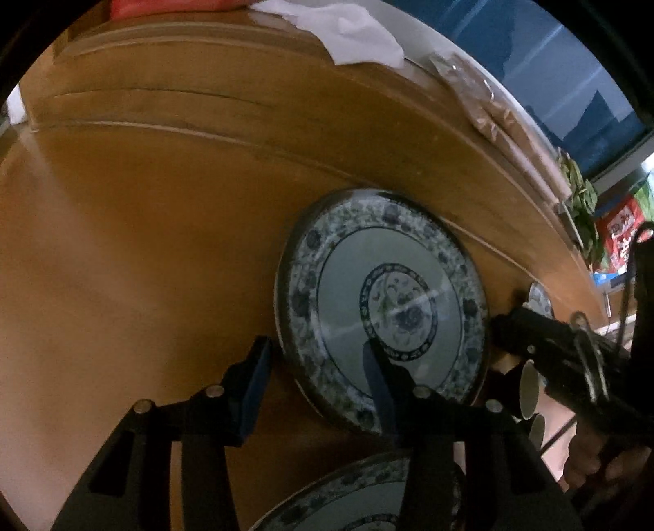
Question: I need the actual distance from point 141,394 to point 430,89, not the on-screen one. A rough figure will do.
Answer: 0.26 m

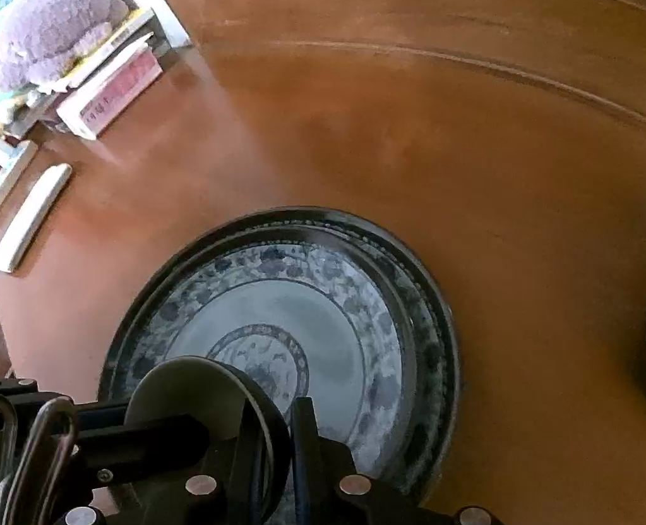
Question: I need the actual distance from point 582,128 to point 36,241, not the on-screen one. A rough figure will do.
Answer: 0.51 m

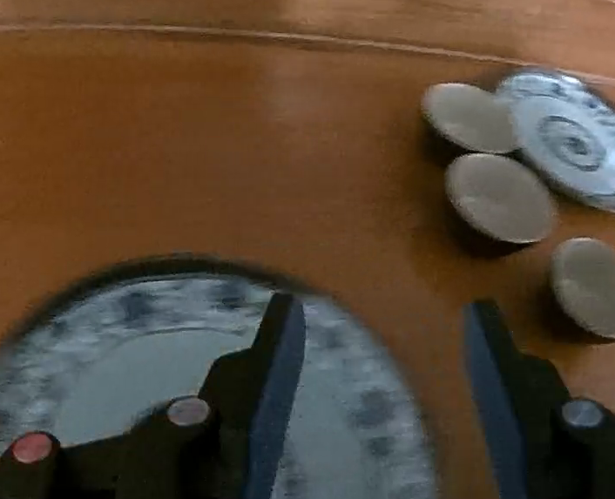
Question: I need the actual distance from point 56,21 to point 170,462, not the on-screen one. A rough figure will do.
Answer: 0.32 m

